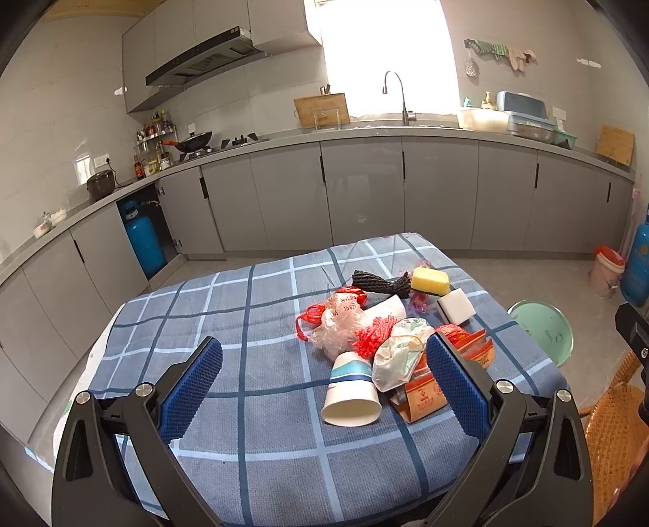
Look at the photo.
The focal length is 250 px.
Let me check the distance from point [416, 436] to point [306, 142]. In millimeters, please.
1319
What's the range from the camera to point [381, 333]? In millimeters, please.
334
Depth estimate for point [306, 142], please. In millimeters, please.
1217
